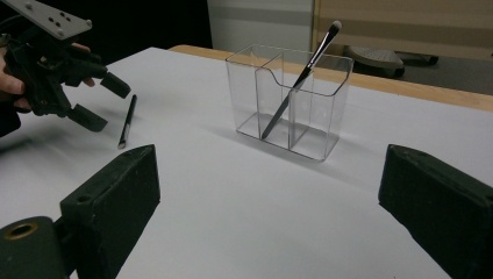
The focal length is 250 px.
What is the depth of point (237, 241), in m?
0.219
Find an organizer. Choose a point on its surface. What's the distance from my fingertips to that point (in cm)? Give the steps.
Where the fingertips would meet: pixel (265, 154), depth ≈ 11.2 cm
Organizer: pixel (265, 66), depth ≈ 27.7 cm
Forward = object depth − fingertip depth = 27.7 − 11.2 = 16.5 cm
Right of the fingertips ≈ 1.3 cm
Down from the fingertips ≈ -8.6 cm
Total distance = √(forward² + right² + down²) = √(16.5² + 1.3² + (-8.6)²) = 18.7 cm
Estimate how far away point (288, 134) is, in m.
0.290
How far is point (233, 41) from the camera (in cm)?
178.6
